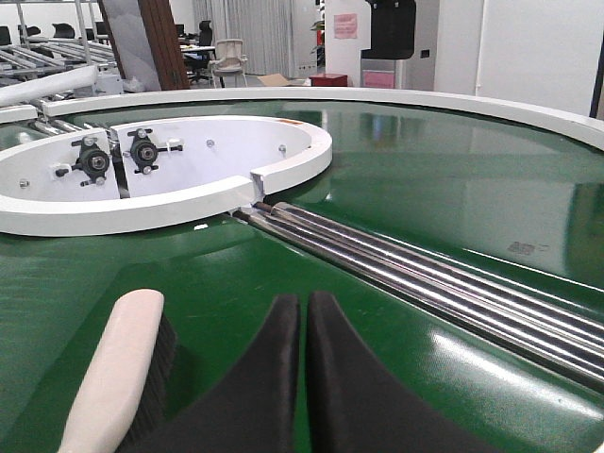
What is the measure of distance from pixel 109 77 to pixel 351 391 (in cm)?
213.2

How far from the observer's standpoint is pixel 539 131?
1.028 m

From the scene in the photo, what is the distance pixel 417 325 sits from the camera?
0.400m

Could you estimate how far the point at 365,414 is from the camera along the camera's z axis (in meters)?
0.069

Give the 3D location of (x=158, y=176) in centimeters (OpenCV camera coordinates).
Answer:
(-34.8, -8.5, 112.5)

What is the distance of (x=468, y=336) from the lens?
384 mm

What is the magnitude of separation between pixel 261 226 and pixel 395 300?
0.799 feet

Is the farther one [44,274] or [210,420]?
[44,274]

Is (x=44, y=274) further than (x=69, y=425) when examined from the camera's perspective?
Yes

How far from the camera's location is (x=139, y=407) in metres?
0.277

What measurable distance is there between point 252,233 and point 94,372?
0.321 m

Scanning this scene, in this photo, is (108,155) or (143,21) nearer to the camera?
(108,155)

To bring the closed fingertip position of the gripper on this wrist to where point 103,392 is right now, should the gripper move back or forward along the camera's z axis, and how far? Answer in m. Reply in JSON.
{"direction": "forward", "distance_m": 0.144}

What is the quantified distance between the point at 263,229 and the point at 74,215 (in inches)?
9.20

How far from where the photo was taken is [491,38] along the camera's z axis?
3.316 meters

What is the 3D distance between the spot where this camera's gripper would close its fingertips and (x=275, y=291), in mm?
343

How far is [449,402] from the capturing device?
318 mm

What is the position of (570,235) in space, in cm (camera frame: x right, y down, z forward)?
(30.8, 2.8, 54.6)

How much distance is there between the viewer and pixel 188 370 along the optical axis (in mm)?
361

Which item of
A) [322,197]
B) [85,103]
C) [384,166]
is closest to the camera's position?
[322,197]

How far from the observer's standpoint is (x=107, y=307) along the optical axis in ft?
1.466

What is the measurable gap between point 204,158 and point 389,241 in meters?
0.696

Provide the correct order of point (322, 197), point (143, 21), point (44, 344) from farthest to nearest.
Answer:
point (143, 21) > point (322, 197) > point (44, 344)

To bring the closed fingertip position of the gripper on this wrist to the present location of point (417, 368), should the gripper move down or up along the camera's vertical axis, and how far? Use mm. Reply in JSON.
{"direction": "down", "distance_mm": 87}

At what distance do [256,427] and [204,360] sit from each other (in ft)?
1.072

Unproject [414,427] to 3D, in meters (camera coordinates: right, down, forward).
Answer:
(0.015, 0.030, 0.065)

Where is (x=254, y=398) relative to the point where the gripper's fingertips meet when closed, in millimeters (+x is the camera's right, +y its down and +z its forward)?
(-8, -1, -47)
